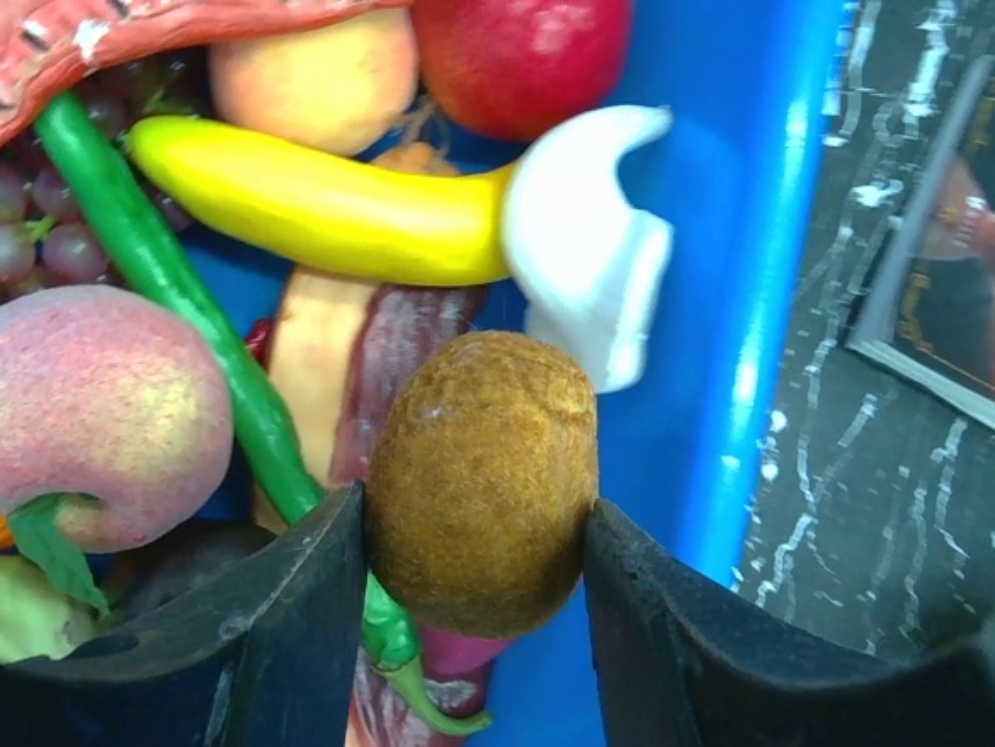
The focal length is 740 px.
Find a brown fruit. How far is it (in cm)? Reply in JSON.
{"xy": [485, 455], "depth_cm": 12.9}
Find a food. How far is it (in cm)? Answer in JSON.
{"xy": [315, 85], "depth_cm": 21.4}
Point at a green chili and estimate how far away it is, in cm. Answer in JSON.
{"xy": [125, 220], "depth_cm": 21.4}
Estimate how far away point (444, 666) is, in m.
0.233
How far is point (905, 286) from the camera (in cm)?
31.2
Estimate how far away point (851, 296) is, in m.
0.325
